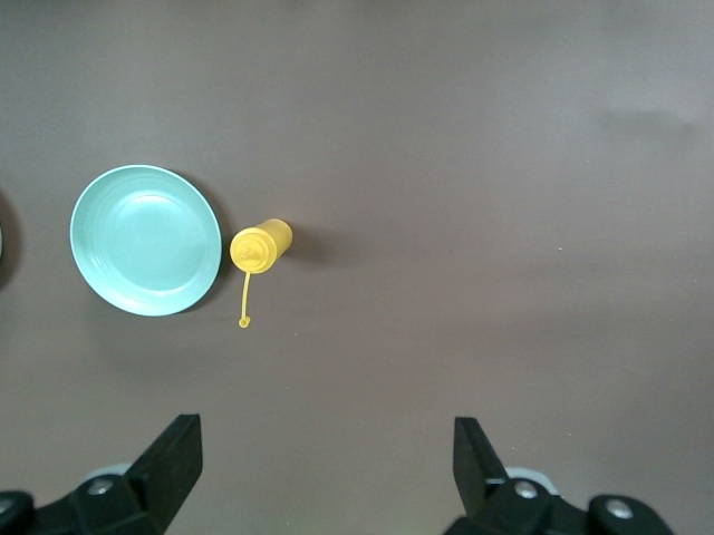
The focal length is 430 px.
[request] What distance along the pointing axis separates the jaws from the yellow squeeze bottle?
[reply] Roughly 27.6 cm.
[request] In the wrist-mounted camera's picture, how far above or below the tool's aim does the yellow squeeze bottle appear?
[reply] Approximately 5.2 cm up.
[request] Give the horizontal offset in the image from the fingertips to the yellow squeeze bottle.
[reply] About 8.7 cm left.
